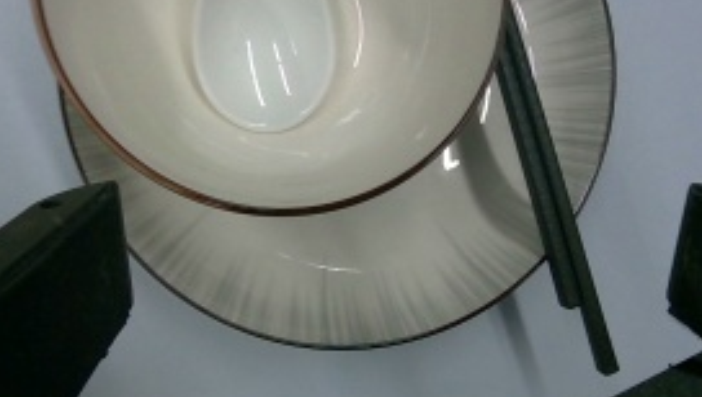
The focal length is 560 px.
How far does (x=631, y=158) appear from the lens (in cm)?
23.2

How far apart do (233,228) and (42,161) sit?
0.231 ft

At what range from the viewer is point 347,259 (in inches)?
8.19

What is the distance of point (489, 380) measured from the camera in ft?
0.758

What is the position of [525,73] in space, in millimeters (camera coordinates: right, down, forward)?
(59, -43, 188)

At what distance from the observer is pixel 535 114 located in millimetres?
187

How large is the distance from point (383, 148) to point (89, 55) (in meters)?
0.081

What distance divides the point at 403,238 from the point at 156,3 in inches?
4.61

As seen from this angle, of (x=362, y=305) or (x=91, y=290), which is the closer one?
(x=91, y=290)

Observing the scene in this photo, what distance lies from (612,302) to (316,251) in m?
0.129

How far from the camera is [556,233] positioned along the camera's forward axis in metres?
0.190

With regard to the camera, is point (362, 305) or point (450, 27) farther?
point (362, 305)

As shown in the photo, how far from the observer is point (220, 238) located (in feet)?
0.644

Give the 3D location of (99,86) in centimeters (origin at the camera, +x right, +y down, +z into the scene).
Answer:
(-6.3, -2.8, 13.9)

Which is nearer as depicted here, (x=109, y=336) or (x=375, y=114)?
(x=109, y=336)

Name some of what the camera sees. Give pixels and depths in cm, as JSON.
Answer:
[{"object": "white spoon", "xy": [261, 39], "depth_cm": 17.3}, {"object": "plate", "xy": [483, 220], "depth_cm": 20.9}]

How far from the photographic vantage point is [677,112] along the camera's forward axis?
233mm

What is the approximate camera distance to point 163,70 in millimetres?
170
